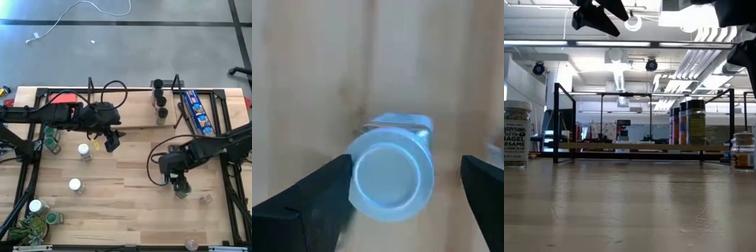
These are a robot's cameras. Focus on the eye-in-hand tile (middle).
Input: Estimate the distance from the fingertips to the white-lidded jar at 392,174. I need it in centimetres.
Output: 1.2 cm
